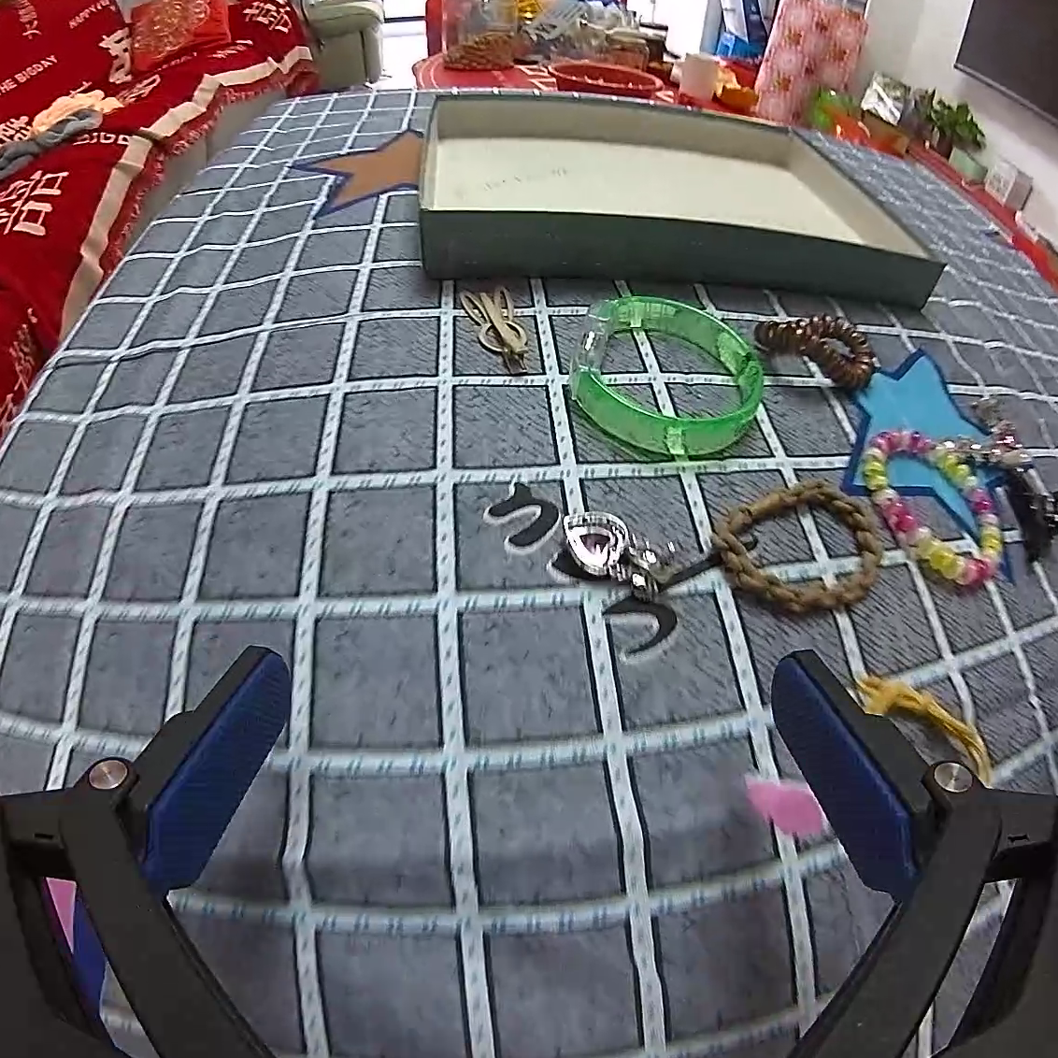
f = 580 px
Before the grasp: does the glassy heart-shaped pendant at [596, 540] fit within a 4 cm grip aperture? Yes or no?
yes
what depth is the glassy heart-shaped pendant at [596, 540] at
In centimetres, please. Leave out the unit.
16.4
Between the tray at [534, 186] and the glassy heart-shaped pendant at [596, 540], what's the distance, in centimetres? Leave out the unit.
24.1
